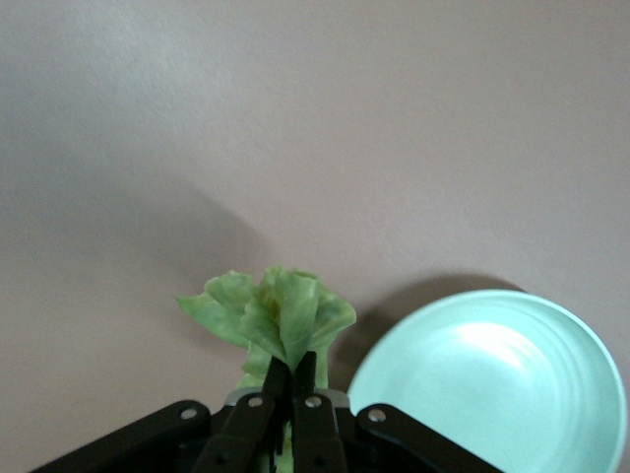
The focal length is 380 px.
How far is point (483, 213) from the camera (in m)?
0.267
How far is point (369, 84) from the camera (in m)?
0.252
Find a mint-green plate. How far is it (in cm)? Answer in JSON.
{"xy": [499, 370], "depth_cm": 27.4}
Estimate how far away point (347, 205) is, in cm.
26.1
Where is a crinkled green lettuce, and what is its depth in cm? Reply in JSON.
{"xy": [283, 317], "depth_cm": 15.3}
